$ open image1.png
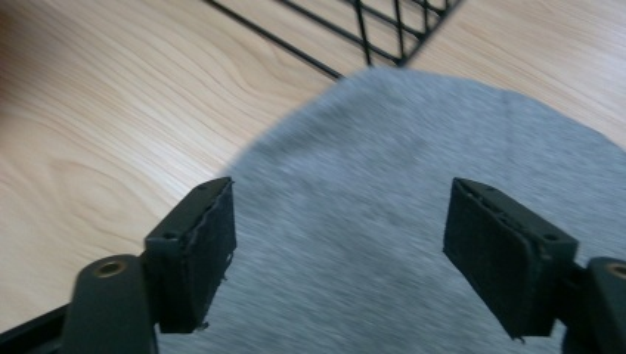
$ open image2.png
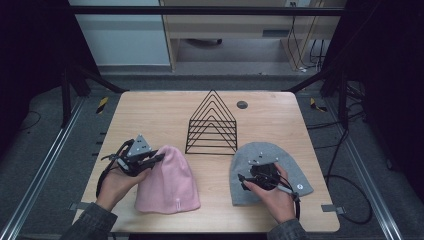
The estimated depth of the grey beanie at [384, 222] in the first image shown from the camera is 145 mm.
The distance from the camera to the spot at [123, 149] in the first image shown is 158 mm.
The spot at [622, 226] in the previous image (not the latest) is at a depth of 149 mm.
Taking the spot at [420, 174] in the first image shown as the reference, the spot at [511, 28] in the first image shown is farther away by 63 mm.
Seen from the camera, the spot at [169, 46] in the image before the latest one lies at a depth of 191 mm.
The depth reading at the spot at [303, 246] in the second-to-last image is 139 mm.
